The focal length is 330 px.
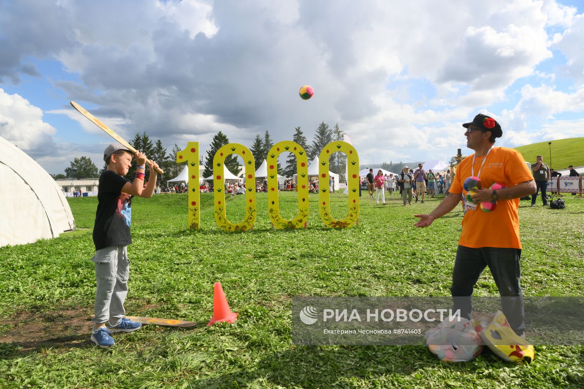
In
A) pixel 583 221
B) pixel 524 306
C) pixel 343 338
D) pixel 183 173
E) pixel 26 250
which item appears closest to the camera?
pixel 343 338

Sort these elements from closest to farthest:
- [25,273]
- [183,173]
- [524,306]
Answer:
[524,306]
[25,273]
[183,173]

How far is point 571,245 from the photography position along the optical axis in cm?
726

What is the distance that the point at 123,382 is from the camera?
9.37 ft

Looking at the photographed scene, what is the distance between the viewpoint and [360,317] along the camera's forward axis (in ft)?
13.2

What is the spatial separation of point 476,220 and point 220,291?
2930 millimetres

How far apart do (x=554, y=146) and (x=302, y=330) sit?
308ft

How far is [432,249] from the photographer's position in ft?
24.1

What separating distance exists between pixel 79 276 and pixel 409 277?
5.78 m

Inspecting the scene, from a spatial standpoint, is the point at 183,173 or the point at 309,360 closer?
the point at 309,360

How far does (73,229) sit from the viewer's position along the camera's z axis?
48.4 feet

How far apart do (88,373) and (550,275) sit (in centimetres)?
641

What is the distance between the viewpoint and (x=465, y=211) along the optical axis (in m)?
3.32

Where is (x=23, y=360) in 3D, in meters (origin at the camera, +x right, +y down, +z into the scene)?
(-2.65, 1.64, 3.28)

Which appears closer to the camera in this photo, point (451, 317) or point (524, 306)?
point (451, 317)

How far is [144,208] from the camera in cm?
2684

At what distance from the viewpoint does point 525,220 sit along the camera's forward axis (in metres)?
11.1

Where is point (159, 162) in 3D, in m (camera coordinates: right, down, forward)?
(-31.42, -7.62, 78.75)

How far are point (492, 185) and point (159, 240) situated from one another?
8514 millimetres

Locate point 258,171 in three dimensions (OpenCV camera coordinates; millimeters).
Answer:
(-4376, -2990, 43250)

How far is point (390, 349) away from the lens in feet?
10.8

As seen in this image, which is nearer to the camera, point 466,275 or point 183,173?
point 466,275

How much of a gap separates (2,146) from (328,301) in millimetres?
13115
